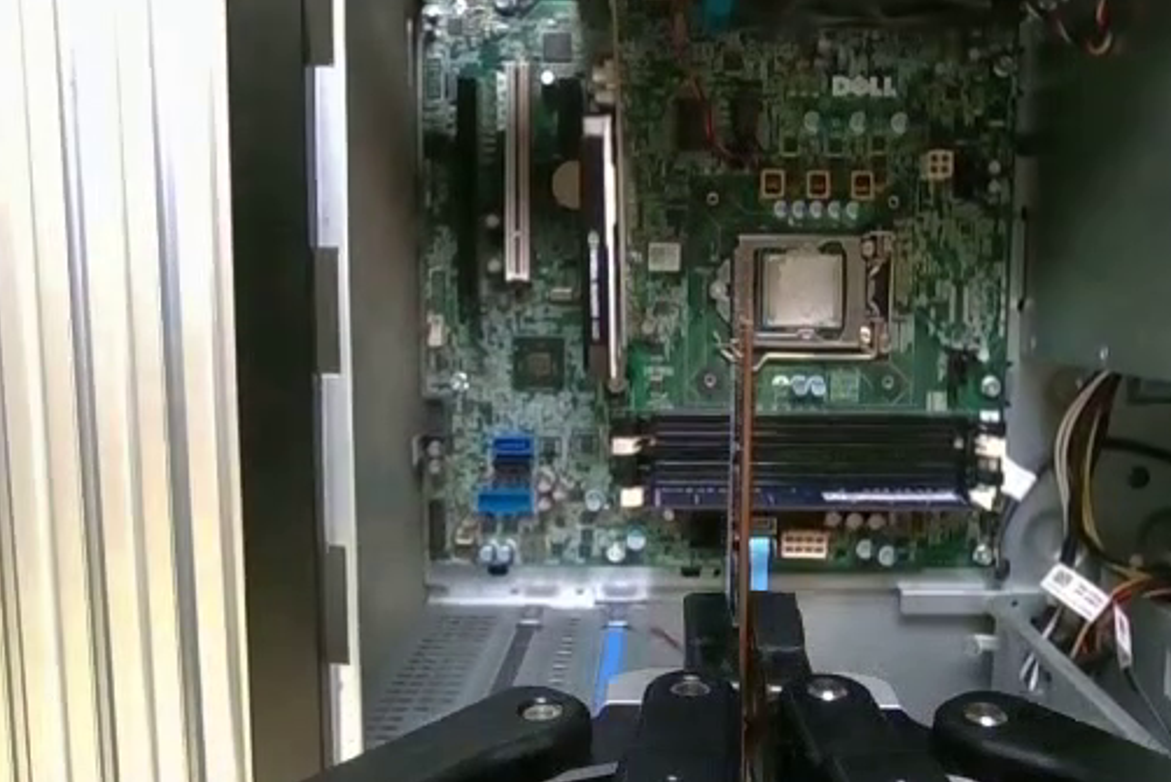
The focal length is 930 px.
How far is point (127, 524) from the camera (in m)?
0.405
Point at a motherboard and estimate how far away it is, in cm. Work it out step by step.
Position in the image: (817, 169)
Opposite edges: (423, 274), (1006, 281)
Span in pixels = sqrt((1006 - 423)^2 + (281 - 274)^2) = 583 px
Actual span: about 24.3 cm
Depth = focal length * actual span / span in pixels = 930 * 24.3 / 583 = 38.8 cm
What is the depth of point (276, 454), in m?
0.233
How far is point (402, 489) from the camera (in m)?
0.359
